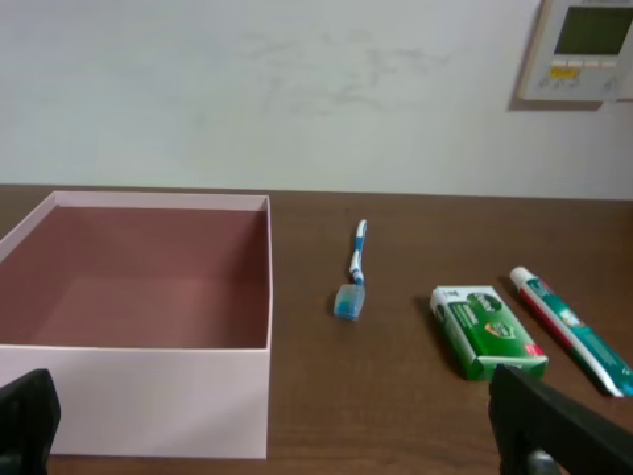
For alignment with the toothpaste near (625, 384), what lateral step should the arm take (inches)?
Right: 10.3 inches.
Going 10 inches along the direction the fingers point: short of the toothpaste near (625, 384) still? (Y/N)
N.
